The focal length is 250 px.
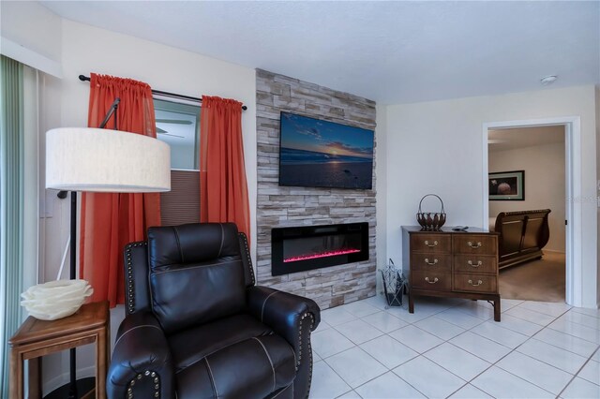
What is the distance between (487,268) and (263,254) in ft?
7.18

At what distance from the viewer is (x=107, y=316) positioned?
1331mm

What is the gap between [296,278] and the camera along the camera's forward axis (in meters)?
2.61

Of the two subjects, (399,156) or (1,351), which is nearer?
(1,351)

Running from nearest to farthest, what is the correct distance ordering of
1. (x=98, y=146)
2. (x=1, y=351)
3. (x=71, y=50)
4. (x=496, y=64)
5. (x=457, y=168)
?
1. (x=98, y=146)
2. (x=1, y=351)
3. (x=71, y=50)
4. (x=496, y=64)
5. (x=457, y=168)

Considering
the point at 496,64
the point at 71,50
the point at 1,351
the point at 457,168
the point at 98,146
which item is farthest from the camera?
the point at 457,168

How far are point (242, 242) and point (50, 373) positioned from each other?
144 cm

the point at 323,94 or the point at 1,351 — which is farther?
the point at 323,94

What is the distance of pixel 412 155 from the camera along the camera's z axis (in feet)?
10.6

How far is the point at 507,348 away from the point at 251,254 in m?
2.24

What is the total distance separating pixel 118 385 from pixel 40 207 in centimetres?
134

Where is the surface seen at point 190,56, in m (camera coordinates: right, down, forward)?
(-0.92, -1.21, 2.14)

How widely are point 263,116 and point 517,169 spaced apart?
6280 mm

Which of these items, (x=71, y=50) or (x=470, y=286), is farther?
(x=470, y=286)

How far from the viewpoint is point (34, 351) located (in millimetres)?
1093

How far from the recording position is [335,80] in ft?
8.61

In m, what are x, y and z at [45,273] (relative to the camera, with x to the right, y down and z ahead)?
(-1.65, 0.48, 1.64)

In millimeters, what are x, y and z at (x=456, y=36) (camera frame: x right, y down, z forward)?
(1160, -1216, 1878)

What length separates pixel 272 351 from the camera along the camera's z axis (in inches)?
49.2

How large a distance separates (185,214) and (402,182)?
8.50ft

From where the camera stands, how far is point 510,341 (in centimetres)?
212

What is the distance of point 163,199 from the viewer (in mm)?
2002

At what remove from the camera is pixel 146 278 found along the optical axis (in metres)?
1.55
